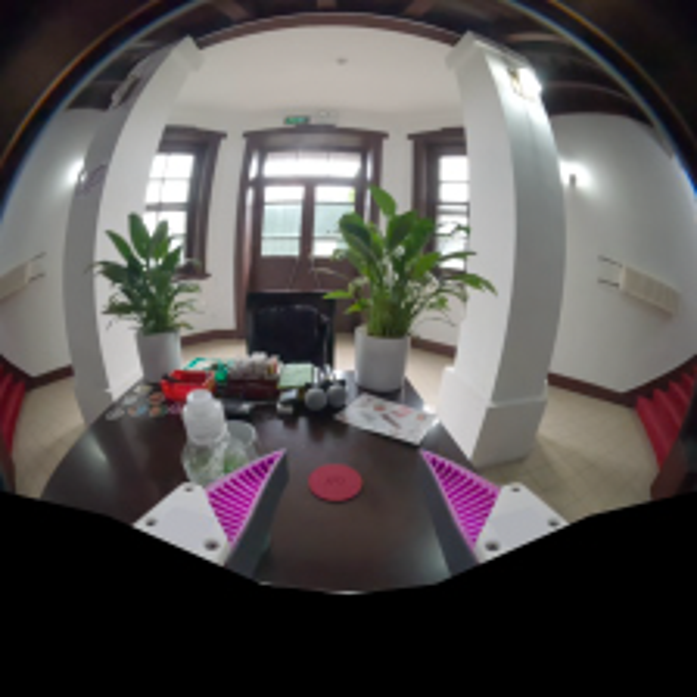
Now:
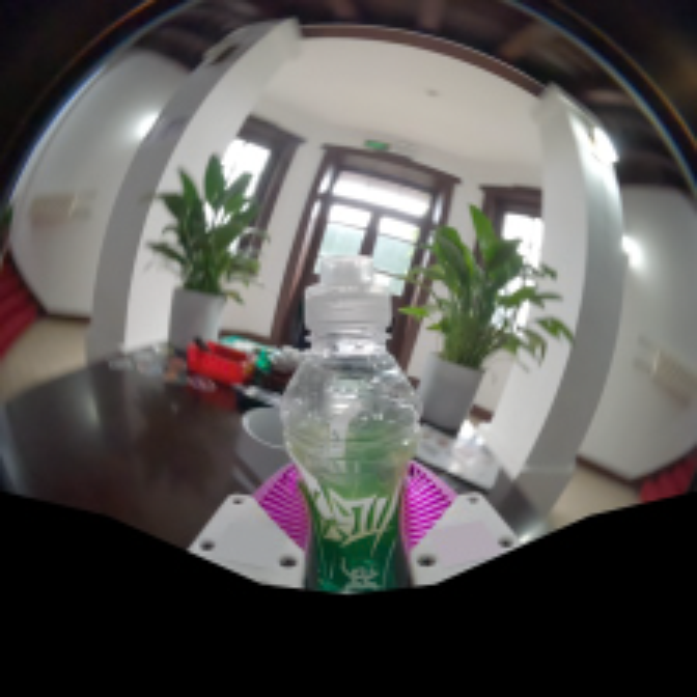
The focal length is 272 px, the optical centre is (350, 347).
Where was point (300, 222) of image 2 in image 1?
[237, 212]
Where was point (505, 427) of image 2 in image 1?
[468, 368]
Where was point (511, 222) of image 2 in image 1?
[446, 165]
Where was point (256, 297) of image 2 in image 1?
[214, 294]
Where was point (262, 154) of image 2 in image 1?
[187, 159]
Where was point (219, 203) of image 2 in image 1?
[148, 254]
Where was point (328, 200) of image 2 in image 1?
[260, 184]
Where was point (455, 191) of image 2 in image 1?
[384, 145]
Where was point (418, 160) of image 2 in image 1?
[341, 124]
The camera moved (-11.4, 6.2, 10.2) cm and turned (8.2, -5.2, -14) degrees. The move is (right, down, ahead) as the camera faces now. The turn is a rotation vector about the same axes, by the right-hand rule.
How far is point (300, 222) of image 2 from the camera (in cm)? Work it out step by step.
In image 1: (237, 212)
Lens distortion: too large to triangulate
Depth by eye ≈ 317.3 cm
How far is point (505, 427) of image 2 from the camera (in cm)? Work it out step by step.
In image 1: (468, 368)
Lens distortion: too large to triangulate
Depth by eye ≈ 124.1 cm
